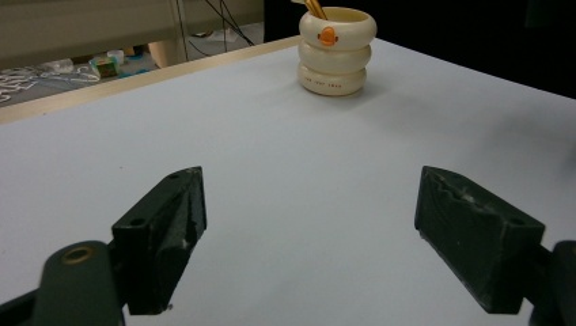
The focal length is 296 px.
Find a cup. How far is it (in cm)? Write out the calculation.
Position in the image: (336, 57)
Endpoints: (299, 48), (370, 48)
Size in the image = 370 - 299 = 71 px
Physical size ≈ 9.5 cm
Depth = focal length × physical size / size in the image = 296 × 9.5 / 71 = 39.6 cm
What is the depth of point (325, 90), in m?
0.414
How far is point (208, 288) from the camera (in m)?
0.206
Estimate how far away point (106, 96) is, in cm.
44.8
